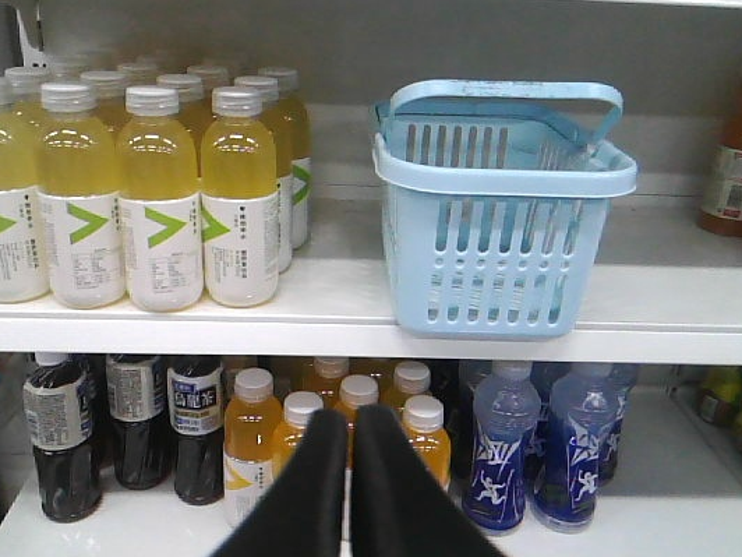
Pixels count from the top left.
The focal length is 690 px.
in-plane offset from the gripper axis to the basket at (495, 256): 11.9 cm right; 10.3 cm down
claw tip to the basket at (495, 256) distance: 42.8 cm
